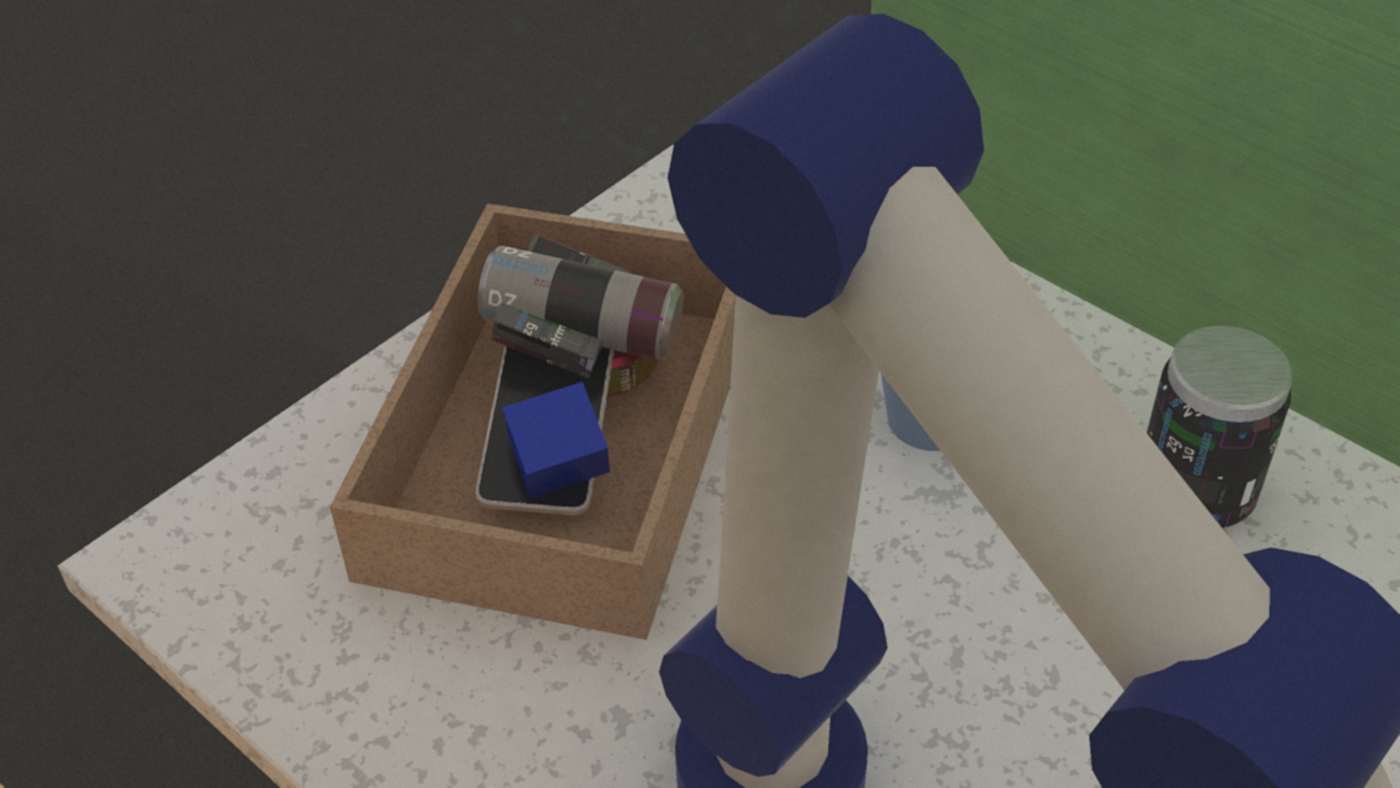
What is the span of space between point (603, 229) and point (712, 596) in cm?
29.5

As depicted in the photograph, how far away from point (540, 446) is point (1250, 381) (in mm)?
447

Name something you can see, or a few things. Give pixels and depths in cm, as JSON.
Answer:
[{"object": "block", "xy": [557, 439], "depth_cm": 110.3}]

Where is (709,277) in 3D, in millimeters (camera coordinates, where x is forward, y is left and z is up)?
(1248, -7, 85)

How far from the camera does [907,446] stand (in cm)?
118.9

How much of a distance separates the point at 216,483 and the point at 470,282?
225 millimetres

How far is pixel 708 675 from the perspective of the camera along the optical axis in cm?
88.2

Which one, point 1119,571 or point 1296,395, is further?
point 1296,395

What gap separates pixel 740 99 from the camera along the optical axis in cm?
63.8

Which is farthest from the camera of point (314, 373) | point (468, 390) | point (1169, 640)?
point (314, 373)

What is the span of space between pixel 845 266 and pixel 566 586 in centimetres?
48.3

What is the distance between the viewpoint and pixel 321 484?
117.2 cm

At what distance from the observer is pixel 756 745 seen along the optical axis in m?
0.891

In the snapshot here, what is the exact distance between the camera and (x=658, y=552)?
3.502ft

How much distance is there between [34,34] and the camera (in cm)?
319.2

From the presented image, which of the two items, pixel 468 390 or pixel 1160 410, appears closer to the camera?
pixel 1160 410

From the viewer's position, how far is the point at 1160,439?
3.616ft

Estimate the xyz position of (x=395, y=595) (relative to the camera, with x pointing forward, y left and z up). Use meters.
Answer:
(1.105, 0.196, -0.130)
